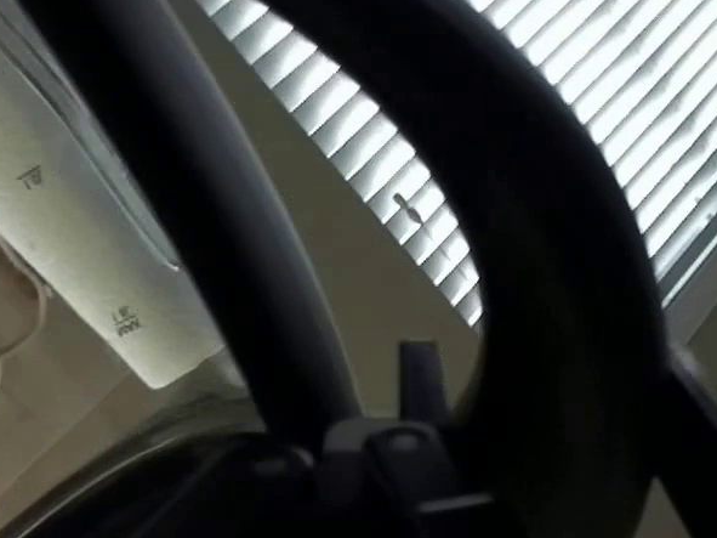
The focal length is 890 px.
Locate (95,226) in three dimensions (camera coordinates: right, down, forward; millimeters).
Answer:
(-136, -22, 464)

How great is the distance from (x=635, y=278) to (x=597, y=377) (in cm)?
1.6

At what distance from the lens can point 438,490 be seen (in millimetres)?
113

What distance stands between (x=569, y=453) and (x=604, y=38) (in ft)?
5.31

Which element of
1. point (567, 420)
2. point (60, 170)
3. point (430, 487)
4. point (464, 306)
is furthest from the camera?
point (464, 306)

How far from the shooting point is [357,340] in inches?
52.57

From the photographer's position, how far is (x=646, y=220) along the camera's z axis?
1657 millimetres

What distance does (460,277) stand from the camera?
1.47m

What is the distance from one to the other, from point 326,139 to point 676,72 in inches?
29.72

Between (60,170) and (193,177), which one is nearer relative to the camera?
(193,177)

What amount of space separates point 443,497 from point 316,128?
4.222 ft

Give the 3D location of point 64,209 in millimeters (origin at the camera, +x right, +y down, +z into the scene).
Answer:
(-150, -30, 461)

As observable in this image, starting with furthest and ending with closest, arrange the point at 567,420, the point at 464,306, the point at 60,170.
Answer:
the point at 464,306 > the point at 60,170 > the point at 567,420

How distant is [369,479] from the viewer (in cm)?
12.0

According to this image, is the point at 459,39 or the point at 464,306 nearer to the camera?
the point at 459,39

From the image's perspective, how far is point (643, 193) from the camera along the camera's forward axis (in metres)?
1.66

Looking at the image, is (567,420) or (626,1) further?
(626,1)

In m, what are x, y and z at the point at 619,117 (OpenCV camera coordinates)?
(0.482, -0.279, 1.642)

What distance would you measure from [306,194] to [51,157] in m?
0.87

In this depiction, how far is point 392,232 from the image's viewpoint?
138.0cm

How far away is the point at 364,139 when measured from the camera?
4.603 feet

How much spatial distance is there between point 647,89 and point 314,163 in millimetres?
723

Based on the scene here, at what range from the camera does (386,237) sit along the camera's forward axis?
136.6cm
